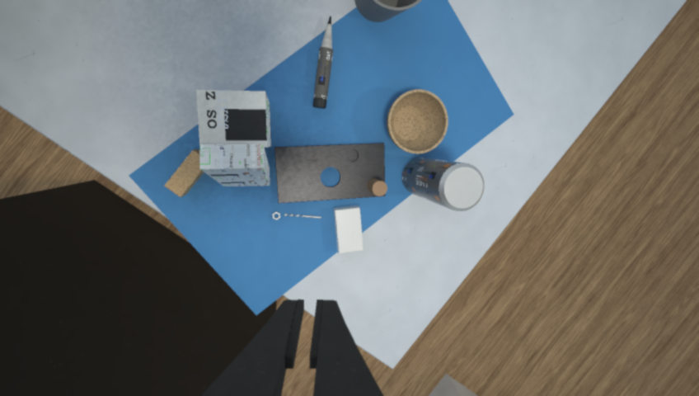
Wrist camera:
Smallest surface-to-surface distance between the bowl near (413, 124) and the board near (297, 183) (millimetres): 14
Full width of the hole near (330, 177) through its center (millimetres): 28
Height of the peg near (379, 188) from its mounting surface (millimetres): 31
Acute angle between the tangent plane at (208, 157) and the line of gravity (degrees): 76
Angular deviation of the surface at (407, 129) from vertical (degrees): 90
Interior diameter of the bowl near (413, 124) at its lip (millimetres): 75
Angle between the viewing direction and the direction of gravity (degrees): 13
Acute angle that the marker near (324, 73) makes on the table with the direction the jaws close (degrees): 83
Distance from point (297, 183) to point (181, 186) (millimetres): 141
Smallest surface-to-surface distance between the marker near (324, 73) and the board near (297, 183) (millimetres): 47
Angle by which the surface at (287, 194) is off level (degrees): 0
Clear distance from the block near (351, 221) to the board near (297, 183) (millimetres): 11
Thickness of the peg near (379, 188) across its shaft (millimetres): 20
